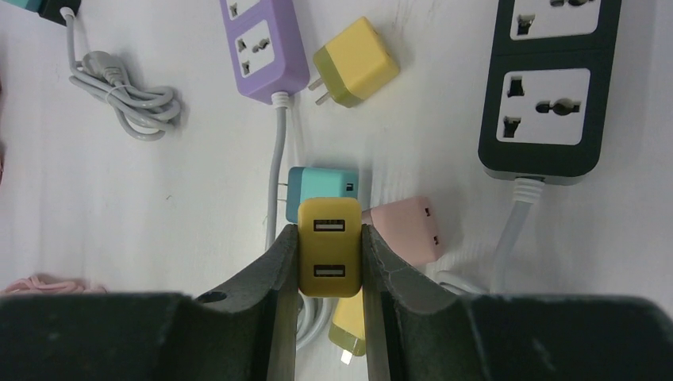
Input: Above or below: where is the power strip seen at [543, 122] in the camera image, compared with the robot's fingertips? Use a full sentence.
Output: In the camera image, the power strip seen at [543, 122] is above the robot's fingertips.
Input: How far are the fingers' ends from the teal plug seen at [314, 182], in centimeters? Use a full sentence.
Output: From the end effector fingertips to the teal plug seen at [314, 182] it is 9.0 centimeters.
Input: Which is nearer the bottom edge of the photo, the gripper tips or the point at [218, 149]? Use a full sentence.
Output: The gripper tips are closer to the bottom edge than the point at [218, 149].
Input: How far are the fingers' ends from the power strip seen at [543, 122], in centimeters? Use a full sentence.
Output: From the end effector fingertips to the power strip seen at [543, 122] it is 10.8 centimeters.
